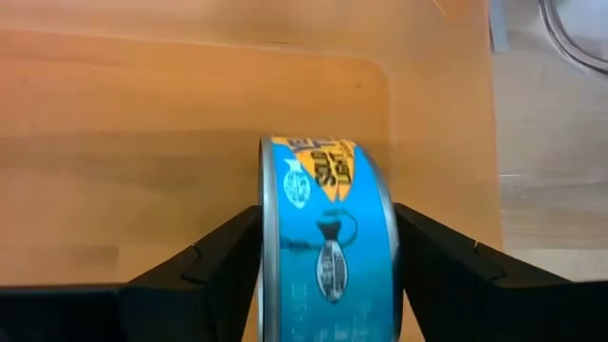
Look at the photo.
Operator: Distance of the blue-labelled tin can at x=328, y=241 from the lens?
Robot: Estimated at 8.1 centimeters.
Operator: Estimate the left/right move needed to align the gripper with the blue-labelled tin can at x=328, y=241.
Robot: Something like 0.4 centimeters to the left.
